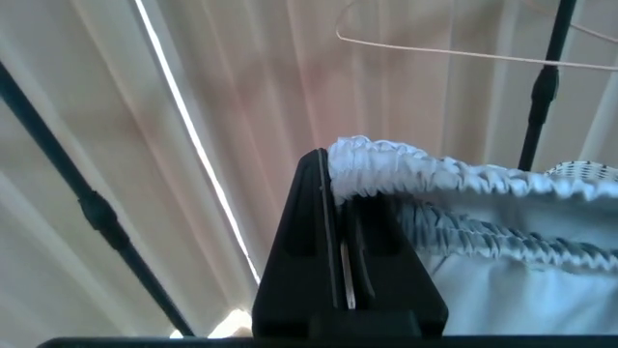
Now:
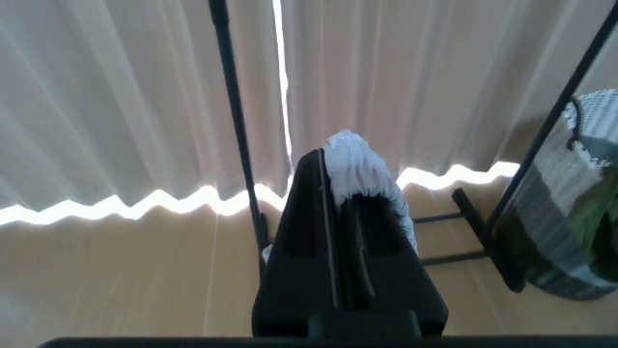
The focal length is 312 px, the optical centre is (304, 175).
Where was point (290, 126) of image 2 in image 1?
[253, 248]
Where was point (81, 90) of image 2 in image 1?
[27, 260]
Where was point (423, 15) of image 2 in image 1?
[359, 129]
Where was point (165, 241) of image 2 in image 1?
out of view
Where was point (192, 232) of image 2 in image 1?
out of view
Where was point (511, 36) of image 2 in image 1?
[453, 127]
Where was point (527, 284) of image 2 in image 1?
out of view
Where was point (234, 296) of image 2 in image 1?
out of view
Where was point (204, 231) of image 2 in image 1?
out of view
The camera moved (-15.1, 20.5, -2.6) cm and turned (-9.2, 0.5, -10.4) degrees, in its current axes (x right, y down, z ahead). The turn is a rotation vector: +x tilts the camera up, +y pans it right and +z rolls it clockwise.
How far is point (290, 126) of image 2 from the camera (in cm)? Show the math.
Same point in image 1: (253, 248)
Lens distortion: small
Without the rotation = (253, 248) rotated by (9.2, -0.5, 10.4) degrees = (244, 187)
Shift in y = 187 - 126 = 61 px
Pixels from centre = 187 - 175 = 12 px
Depth = (focal length * move down - pixels from centre * move ahead) / shift = (312 * 20.5 - 12 * (-2.6)) / 61 = (6396 - (-31.2)) / 61 = 6427.2 / 61 = 105.4 cm
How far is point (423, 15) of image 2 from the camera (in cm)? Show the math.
Same point in image 1: (359, 129)
Lens distortion: small
Without the rotation = (359, 129) rotated by (9.2, -0.5, 10.4) degrees = (370, 88)
Shift in y = 88 - 15 = 73 px
Pixels from centre = 88 - 175 = -87 px
Depth = (focal length * move down - pixels from centre * move ahead) / shift = (312 * 20.5 - (-87) * (-2.6)) / 73 = (6396 - 226.2) / 73 = 6169.8 / 73 = 84.5 cm
